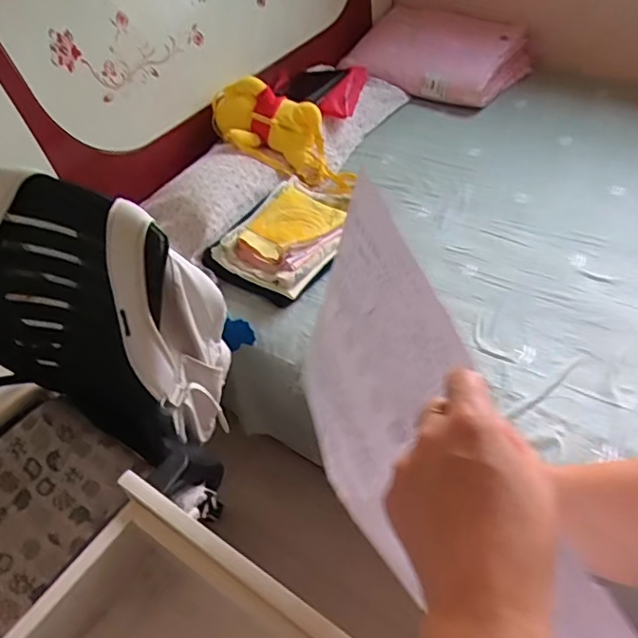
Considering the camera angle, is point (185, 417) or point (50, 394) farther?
point (50, 394)

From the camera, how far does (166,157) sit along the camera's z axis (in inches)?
54.56

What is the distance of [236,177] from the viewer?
142.6 cm

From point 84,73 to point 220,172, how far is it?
0.367 m

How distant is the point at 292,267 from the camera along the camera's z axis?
47.91 inches

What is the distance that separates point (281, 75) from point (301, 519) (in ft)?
4.316

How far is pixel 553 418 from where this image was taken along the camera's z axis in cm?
100.6

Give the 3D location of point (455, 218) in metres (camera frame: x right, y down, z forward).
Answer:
(0.345, -0.254, 1.422)

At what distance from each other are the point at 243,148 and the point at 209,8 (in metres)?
0.400

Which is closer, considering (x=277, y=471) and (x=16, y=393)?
(x=16, y=393)

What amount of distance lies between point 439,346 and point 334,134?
1344 mm

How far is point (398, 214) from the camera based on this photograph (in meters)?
1.453

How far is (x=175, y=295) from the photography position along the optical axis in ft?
3.033

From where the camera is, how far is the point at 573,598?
0.284 meters

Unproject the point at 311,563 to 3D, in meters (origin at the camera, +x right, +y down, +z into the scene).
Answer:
(-0.017, 0.599, 1.376)

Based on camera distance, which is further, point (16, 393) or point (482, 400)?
point (16, 393)

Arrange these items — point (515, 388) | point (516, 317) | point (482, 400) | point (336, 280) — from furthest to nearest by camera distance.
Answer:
point (516, 317) → point (515, 388) → point (336, 280) → point (482, 400)

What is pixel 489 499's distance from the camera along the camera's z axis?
25.5 cm

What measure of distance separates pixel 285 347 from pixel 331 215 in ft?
1.184

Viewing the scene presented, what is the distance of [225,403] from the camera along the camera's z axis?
1373mm

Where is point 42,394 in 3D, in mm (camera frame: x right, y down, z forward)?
(-565, 154, 1147)

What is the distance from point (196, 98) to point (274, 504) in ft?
3.631

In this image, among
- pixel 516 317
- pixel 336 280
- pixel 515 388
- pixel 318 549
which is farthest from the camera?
pixel 318 549
